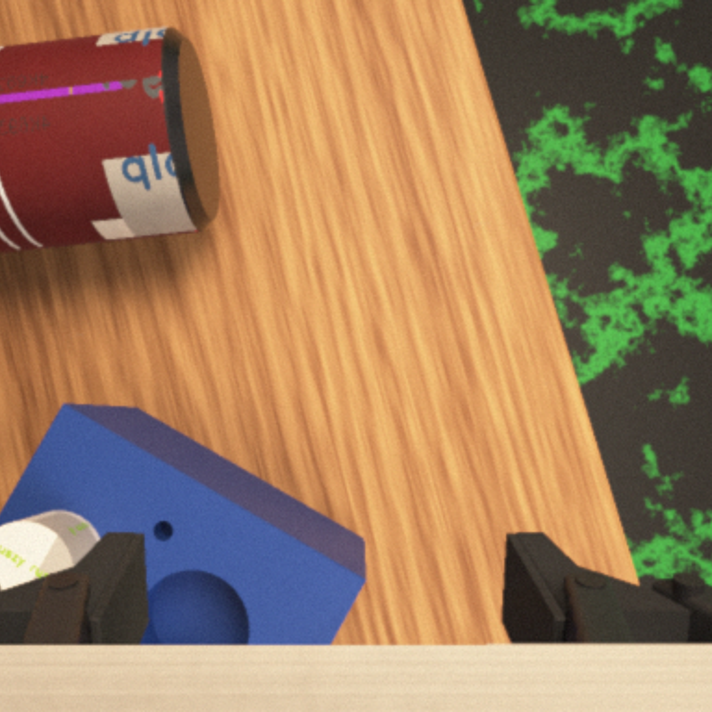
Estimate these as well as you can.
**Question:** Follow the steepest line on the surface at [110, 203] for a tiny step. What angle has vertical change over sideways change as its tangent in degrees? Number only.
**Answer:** 56

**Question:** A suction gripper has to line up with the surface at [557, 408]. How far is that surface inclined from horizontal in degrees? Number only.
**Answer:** 0

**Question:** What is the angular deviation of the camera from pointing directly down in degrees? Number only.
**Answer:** 5

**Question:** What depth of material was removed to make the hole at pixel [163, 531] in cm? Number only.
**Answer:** 0.9

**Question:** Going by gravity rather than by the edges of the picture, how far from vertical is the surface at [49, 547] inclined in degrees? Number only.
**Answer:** 90

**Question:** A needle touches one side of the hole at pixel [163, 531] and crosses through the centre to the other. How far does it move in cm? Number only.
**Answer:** 0.6

